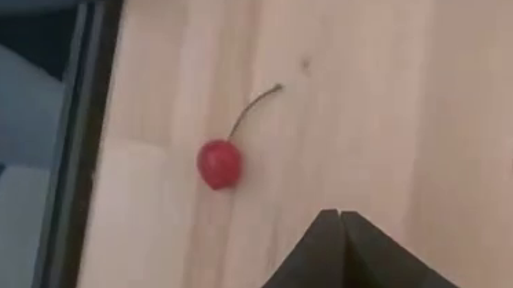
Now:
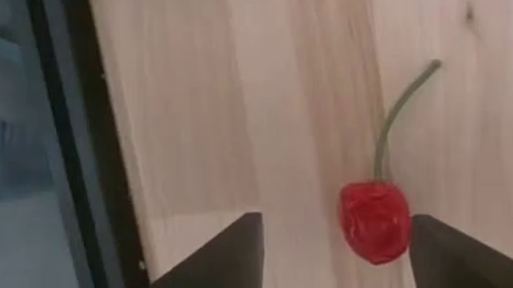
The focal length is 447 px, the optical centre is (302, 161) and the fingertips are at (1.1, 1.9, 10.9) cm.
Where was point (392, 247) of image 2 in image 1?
[223, 179]
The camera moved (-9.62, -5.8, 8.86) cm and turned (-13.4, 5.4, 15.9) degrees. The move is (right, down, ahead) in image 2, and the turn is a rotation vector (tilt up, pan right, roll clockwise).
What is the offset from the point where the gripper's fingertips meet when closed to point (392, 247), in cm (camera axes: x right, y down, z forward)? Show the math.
In image 1: (223, 179)
Lens distortion: small
Corrected for the turn = (223, 179) rotated by (13.4, -5.4, -15.9) degrees = (171, 102)
Shift in x = 171 - 392 = -221 px
Pixels from centre = 171 - 302 = -131 px
Depth = (focal length * move right - pixels from centre * move ahead) / shift = (447 * (-9.62) - (-131) * 8.86) / (-221) = (-4300.14 - (-1160.66)) / (-221) = -3139.48 / (-221) = 14.2 cm
Right of the camera = (x - centre x) * depth / focal length = (392 - 302) * 14.2 / 447 = 2.9 cm
Down from the camera = (y - centre y) * depth / focal length = (247 - 161) * 14.2 / 447 = 2.7 cm
Offset = (right, down, depth) - fingertips = (2.9, 2.7, 14.2) - (1.1, 1.9, 10.9) = (1.8, 0.8, 3.3) cm
Between the fingers? no
